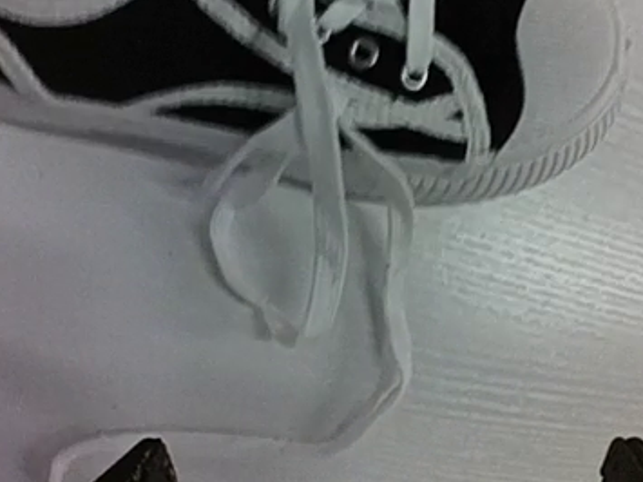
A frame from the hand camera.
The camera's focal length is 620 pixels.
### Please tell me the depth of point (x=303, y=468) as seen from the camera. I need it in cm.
Close to 20.6 centimeters.

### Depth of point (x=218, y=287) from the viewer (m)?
Maybe 0.208 meters.

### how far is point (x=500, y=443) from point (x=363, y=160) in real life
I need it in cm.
Estimated: 11.4 centimeters.

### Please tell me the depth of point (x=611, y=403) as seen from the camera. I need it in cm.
Estimated at 21.4 centimeters.

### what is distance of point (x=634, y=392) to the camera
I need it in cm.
Maybe 21.4 centimeters.

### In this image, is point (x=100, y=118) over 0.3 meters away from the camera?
no

